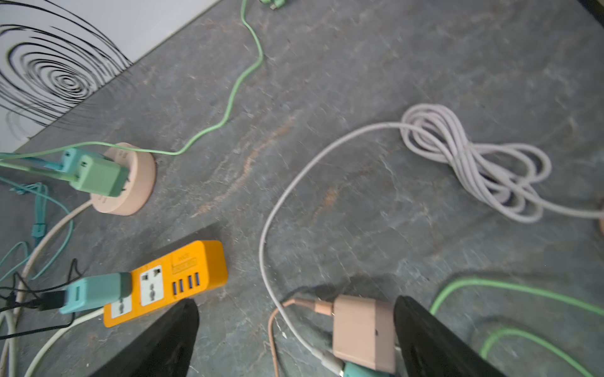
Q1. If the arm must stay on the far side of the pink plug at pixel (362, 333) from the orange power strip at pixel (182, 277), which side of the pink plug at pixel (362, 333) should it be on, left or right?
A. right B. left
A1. A.

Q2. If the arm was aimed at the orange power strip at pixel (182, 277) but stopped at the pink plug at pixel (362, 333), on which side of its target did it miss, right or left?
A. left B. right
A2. B.

